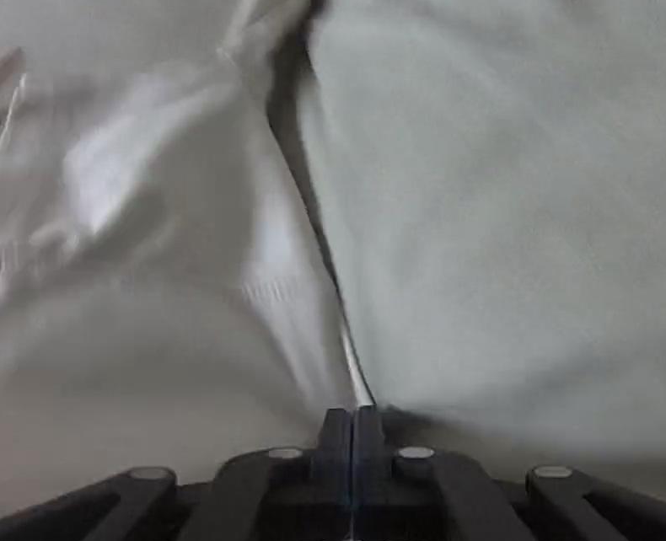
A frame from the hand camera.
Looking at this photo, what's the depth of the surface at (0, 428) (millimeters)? 136
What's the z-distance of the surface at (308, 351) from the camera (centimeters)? 15.0
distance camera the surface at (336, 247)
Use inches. 6.4
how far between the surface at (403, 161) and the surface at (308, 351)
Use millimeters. 55
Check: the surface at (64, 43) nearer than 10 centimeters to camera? no
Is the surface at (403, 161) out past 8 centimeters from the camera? yes
